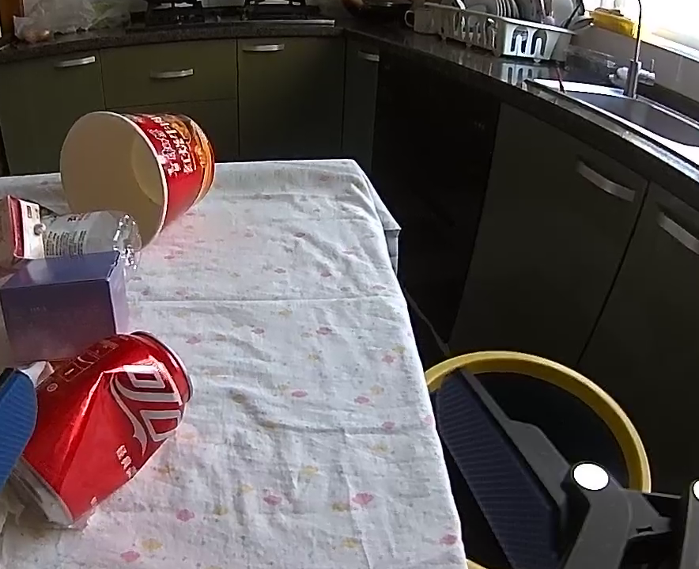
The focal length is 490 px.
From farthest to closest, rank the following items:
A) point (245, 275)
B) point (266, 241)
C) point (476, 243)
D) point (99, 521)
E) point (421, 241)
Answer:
point (421, 241) > point (476, 243) > point (266, 241) > point (245, 275) > point (99, 521)

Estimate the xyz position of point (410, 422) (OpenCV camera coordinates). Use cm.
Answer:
(4.2, 8.8, 30.4)

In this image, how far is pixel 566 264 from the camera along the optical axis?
0.83 m

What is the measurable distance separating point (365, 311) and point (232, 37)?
1.39 m

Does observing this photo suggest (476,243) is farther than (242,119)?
No

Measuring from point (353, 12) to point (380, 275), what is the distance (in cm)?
161.7

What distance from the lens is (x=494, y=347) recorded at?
3.570ft

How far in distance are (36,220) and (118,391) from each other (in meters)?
0.20

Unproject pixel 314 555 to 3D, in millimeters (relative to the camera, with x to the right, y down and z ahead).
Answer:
(-11, 140, 223)

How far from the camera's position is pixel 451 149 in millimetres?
1136

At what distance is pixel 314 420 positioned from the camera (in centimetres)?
29.8

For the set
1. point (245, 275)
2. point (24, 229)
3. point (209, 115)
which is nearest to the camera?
point (24, 229)

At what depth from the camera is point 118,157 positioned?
0.38m

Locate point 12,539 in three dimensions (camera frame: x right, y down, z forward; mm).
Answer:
(-168, 145, 188)

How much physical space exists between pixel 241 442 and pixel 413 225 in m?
1.17

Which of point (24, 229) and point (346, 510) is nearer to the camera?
point (346, 510)

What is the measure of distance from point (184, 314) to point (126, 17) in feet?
5.92

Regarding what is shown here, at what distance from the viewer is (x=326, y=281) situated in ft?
1.38

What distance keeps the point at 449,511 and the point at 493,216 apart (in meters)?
0.86

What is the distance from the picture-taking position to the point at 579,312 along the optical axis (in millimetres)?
816

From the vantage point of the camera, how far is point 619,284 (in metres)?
0.71

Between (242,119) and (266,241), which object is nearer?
(266,241)

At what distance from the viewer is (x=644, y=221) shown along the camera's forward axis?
2.115 feet
